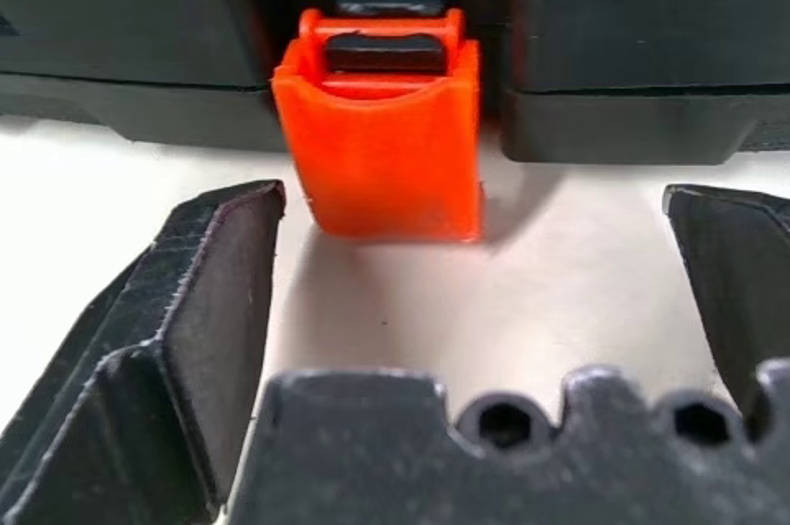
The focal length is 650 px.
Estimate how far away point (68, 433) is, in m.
0.05
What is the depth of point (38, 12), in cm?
8.7
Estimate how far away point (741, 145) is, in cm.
10.8
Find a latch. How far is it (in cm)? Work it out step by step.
Location: (383, 138)
Edges: (281, 125), (480, 125)
Size in pixels = 480 − 281 = 199 px
Real size ≈ 2.7 cm
Depth = focal length × real size ÷ size in pixels = 650 × 2.7 ÷ 199 = 8.8 cm
